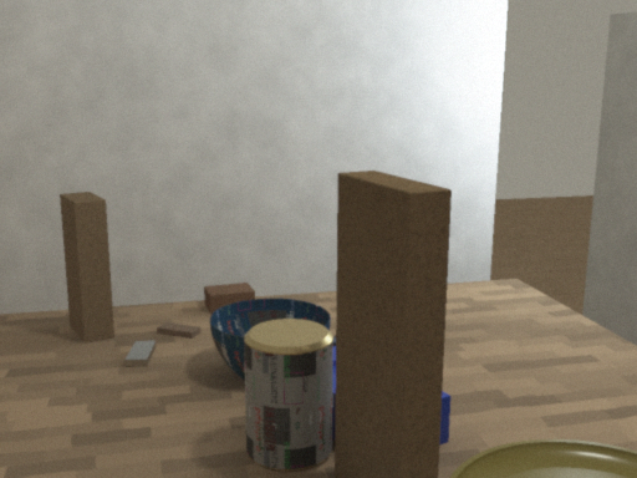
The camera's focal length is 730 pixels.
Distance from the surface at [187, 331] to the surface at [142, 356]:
9.0 cm
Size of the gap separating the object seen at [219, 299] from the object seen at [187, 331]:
6.7 cm
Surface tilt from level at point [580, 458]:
23 degrees
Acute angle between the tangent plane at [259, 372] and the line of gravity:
0 degrees
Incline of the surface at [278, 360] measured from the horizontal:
89 degrees
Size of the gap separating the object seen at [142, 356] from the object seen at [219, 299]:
13.0 cm
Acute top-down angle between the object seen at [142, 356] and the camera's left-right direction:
88 degrees
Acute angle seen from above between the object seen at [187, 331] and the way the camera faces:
70 degrees
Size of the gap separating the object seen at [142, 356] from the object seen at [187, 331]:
4.2 cm
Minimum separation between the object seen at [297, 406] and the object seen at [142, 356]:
20.8 cm
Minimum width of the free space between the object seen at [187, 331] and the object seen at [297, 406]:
26.0 cm
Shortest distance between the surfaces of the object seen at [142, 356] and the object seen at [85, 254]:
4.8 cm
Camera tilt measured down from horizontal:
13 degrees
